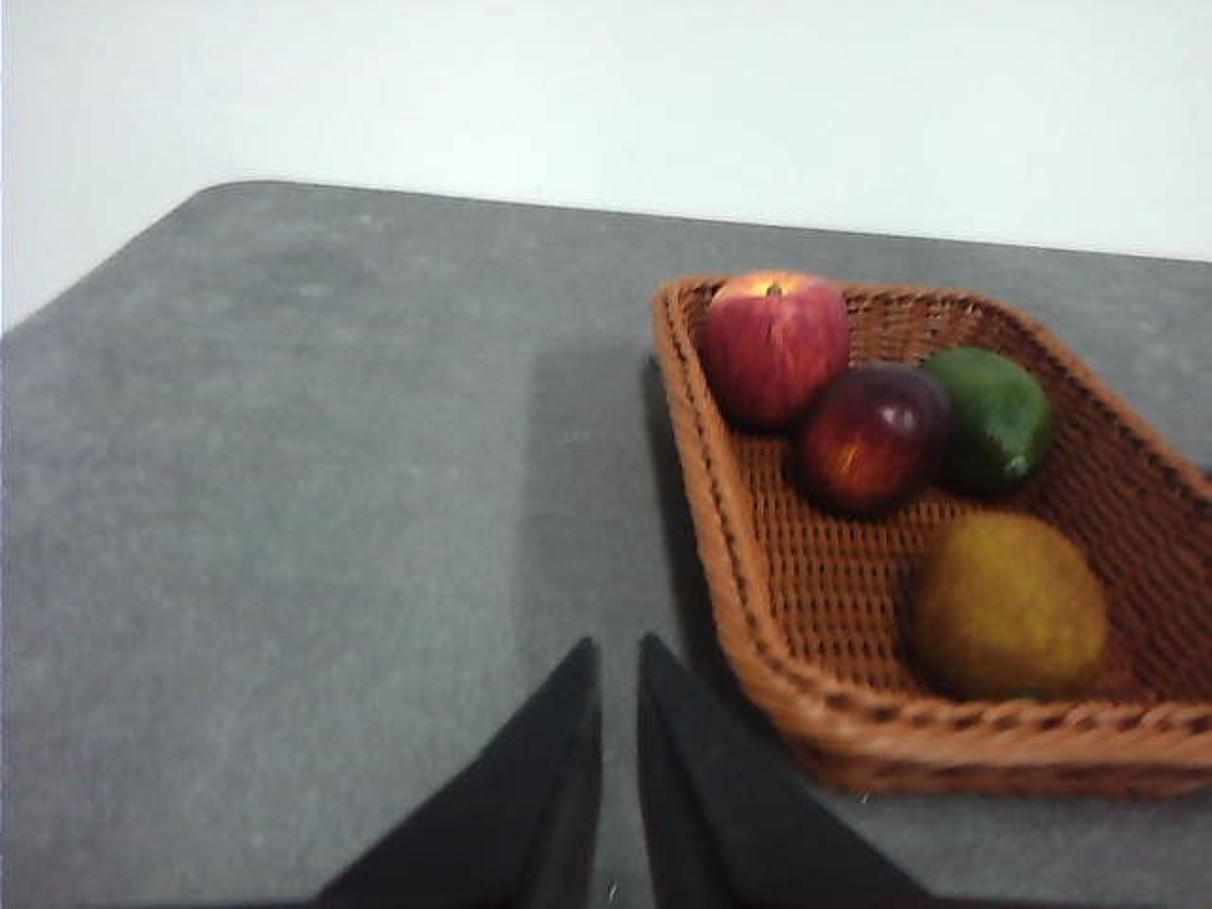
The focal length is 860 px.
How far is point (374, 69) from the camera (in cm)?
65.0
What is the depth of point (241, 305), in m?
0.50
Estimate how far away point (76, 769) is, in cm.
24.2
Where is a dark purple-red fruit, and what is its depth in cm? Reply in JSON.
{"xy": [870, 436], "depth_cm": 33.5}
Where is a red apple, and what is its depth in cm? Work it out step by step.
Position in the image: (777, 345)
Endpoints: (774, 273), (774, 428)
Size in the image = 428 − 273 = 155 px
Actual size ≈ 7.2 cm
Depth = focal length × actual size ÷ size in the image = 860 × 7.2 ÷ 155 = 39.9 cm
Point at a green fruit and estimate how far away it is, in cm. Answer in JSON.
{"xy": [989, 419], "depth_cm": 36.0}
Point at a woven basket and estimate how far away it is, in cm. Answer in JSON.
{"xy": [758, 627], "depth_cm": 22.5}
